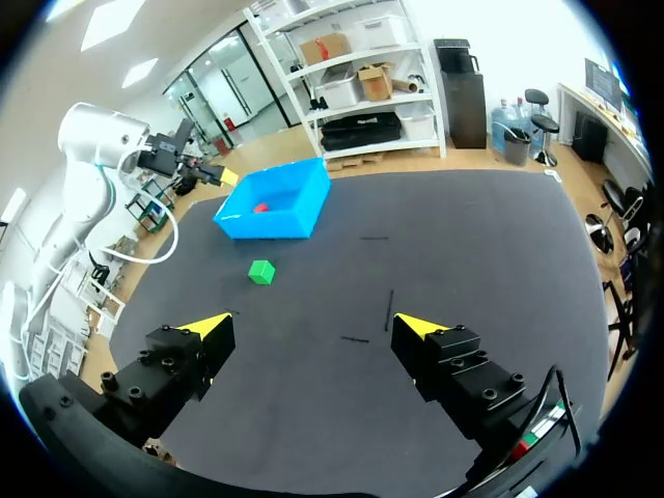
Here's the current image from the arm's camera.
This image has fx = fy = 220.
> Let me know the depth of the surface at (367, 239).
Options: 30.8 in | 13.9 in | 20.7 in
13.9 in
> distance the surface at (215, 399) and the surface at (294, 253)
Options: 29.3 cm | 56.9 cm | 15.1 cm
29.3 cm
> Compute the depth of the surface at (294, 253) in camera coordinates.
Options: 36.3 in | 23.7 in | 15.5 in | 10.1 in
15.5 in
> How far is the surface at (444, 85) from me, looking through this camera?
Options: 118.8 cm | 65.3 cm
118.8 cm
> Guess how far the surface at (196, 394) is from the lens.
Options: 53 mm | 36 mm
53 mm
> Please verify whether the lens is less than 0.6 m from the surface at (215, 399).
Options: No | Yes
Yes
